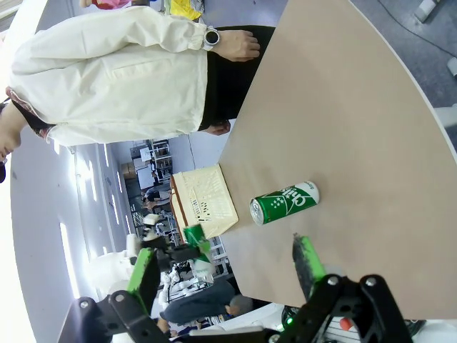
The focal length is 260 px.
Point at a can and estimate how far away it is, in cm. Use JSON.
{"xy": [268, 207], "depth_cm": 45.0}
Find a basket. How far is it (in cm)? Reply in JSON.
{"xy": [202, 201], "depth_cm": 98.0}
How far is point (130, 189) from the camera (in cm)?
538.7
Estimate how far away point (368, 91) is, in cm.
32.4
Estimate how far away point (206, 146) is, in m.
4.215
